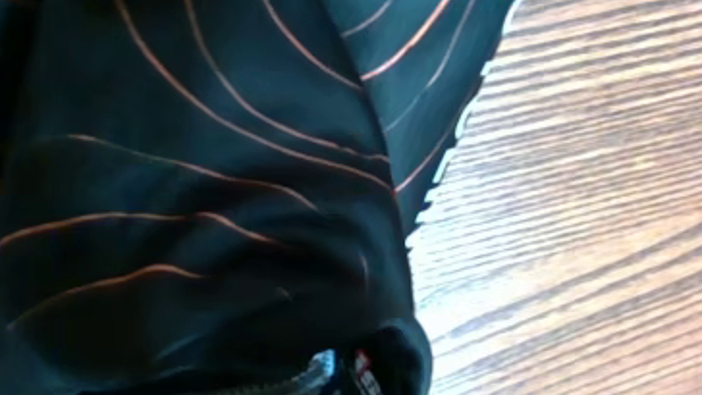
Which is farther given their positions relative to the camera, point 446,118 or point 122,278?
point 446,118

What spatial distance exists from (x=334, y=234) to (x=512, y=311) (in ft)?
0.367

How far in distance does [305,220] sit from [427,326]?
3.90 inches

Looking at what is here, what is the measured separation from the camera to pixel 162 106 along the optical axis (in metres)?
0.109

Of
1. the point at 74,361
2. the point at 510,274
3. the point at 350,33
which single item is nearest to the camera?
the point at 74,361

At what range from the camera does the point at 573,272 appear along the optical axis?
0.206 meters

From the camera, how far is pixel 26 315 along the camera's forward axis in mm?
104

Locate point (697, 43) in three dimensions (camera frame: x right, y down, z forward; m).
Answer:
(0.091, -0.041, 0.171)

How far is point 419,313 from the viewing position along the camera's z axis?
0.649ft

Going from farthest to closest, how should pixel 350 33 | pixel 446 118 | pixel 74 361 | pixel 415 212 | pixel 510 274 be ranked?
pixel 510 274
pixel 415 212
pixel 446 118
pixel 350 33
pixel 74 361

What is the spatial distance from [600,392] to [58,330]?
21.4cm

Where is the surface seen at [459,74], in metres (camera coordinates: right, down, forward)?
(0.024, -0.027, 0.143)

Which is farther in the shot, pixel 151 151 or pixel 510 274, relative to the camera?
pixel 510 274

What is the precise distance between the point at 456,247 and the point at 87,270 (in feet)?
0.369

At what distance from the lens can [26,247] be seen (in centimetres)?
10.6

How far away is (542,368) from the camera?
23.0 cm

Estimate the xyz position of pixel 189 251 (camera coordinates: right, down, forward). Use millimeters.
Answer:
(-29, 10, 110)

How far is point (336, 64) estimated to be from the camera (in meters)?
0.118

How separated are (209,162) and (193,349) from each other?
0.108 feet

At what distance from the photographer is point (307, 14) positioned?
0.114 meters

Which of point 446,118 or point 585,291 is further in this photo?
point 585,291

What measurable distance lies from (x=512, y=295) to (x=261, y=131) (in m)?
0.122

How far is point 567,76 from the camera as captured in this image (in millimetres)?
166
